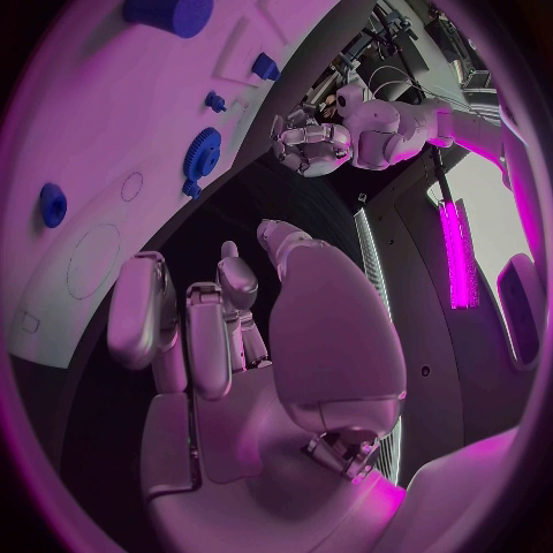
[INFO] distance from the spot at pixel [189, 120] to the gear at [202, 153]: 4.4 centimetres
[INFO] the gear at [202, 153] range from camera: 15.1 centimetres
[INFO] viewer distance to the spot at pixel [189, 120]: 10.7 centimetres
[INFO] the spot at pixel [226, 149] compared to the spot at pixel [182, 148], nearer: the spot at pixel [182, 148]
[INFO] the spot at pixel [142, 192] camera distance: 10.9 centimetres
